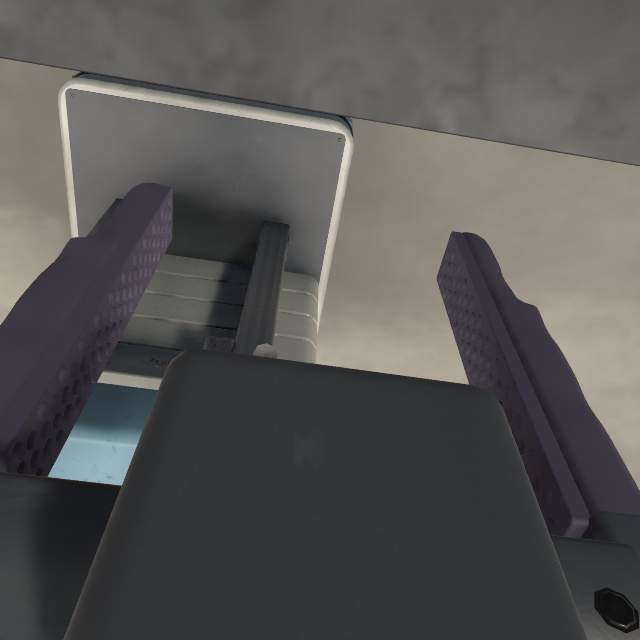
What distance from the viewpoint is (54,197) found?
136.8 centimetres

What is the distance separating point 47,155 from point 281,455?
1.472m

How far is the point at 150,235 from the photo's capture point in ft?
0.461

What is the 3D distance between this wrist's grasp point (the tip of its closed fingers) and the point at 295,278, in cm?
103.7

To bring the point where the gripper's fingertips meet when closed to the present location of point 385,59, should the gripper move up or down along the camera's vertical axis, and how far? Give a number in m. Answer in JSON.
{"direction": "up", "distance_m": 0.158}

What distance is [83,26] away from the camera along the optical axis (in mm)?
385

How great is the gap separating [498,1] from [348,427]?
41.3 centimetres

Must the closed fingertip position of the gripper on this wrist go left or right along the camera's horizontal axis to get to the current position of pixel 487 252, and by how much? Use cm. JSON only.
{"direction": "right", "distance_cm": 4.9}

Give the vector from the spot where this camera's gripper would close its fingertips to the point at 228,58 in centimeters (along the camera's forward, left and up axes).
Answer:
(22.9, 6.2, 15.9)

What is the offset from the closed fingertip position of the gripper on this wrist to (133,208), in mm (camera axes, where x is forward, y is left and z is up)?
(-25, 45, 3)

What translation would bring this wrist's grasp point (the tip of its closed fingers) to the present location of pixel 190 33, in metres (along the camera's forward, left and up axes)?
(0.220, 0.087, 0.172)

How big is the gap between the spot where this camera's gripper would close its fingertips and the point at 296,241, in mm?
1026

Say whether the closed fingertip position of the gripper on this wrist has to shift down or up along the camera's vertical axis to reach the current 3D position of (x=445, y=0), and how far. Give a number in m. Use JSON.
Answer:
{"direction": "up", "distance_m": 0.188}

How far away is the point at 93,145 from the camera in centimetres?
107.3

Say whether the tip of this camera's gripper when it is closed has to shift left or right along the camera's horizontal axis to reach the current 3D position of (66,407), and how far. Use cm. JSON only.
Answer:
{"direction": "left", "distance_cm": 4.2}

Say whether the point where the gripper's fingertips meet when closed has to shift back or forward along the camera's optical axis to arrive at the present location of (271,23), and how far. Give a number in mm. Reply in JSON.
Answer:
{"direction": "forward", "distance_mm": 216}

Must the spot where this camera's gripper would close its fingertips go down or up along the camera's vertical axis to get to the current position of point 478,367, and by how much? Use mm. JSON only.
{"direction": "down", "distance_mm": 36}

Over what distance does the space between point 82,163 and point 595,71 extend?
3.174 ft

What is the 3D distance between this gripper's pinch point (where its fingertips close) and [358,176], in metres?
1.207

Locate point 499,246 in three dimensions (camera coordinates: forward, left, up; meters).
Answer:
(1.427, -0.457, 0.187)
